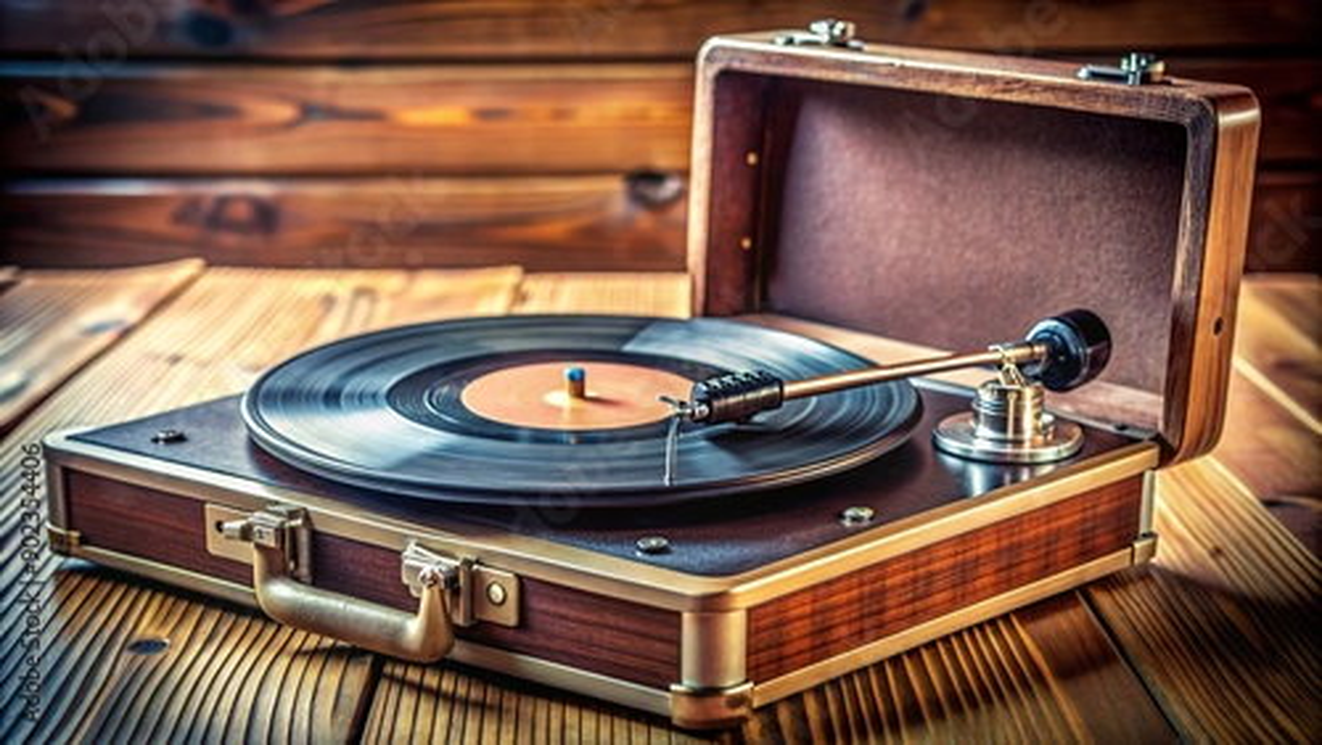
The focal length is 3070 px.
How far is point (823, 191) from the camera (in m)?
1.625
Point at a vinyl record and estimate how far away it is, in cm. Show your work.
Pixel: (556, 413)
Opposite edges: (244, 408), (916, 413)
Apparent size = sqrt((916 - 244)^2 + (413 - 408)^2) = 672 px
Actual size ≈ 29.3 cm
Depth = focal length * actual size / apparent size = 3070 * 29.3 / 672 = 133.9 cm
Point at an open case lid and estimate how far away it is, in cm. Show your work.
Pixel: (982, 207)
Opposite edges: (696, 143), (1236, 270)
Apparent size = sqrt((1236 - 696)^2 + (270 - 143)^2) = 555 px
Actual size ≈ 27.6 cm
Depth = focal length * actual size / apparent size = 3070 * 27.6 / 555 = 152.7 cm
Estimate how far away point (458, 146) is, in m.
2.112
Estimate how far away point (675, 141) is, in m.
2.115
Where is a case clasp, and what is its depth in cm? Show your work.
Pixel: (823, 35)
Opposite edges: (776, 38), (852, 35)
Apparent size = sqrt((852 - 776)^2 + (38 - 35)^2) = 76 px
Actual size ≈ 3.8 cm
Depth = focal length * actual size / apparent size = 3070 * 3.8 / 76 = 153.5 cm
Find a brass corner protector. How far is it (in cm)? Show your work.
Pixel: (712, 706)
Opposite edges: (670, 709), (752, 704)
Apparent size = sqrt((752 - 670)^2 + (709 - 704)^2) = 82 px
Actual size ≈ 3.1 cm
Depth = focal length * actual size / apparent size = 3070 * 3.1 / 82 = 116.1 cm
